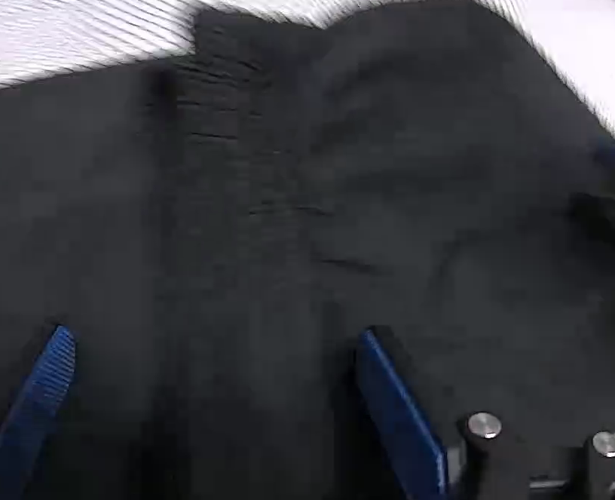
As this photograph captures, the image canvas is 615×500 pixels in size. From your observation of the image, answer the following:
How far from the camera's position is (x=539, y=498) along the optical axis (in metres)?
0.07

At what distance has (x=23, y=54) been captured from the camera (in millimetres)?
260

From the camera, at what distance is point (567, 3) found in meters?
0.53

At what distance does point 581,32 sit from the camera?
493mm
